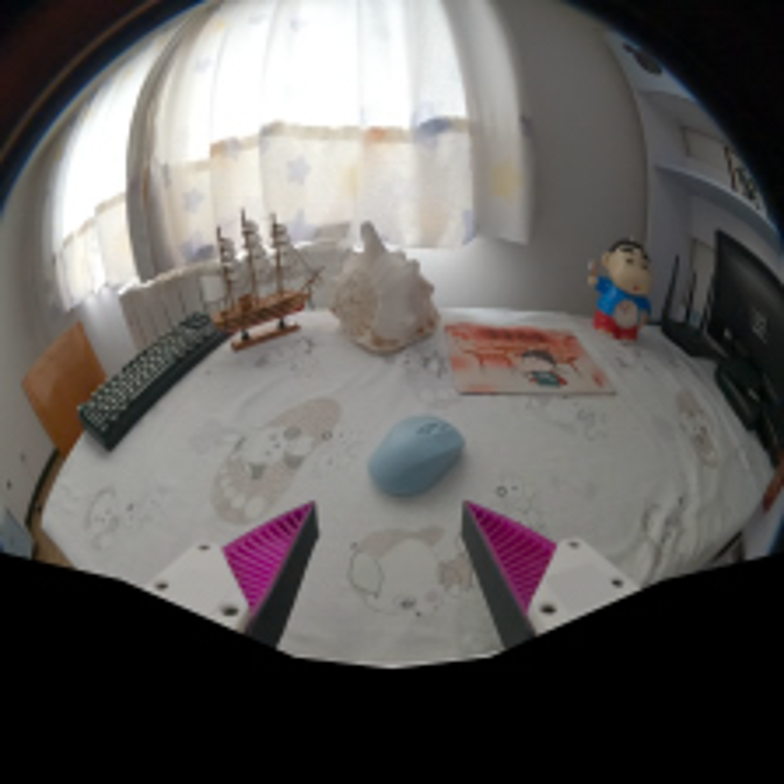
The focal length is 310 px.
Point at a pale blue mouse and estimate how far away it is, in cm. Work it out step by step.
Location: (418, 449)
Endpoints: (380, 489), (444, 424)
Span in pixels = √((444 - 380)² + (489 - 424)²) = 91 px
Real span ≈ 8.6 cm
Distance from the camera = focal length × real span / span in pixels = 310 × 8.6 / 91 = 29.3 cm
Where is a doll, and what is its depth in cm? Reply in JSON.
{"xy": [621, 309], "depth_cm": 47.4}
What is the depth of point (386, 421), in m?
0.345
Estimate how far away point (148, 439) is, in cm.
30.1
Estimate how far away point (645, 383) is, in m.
0.391
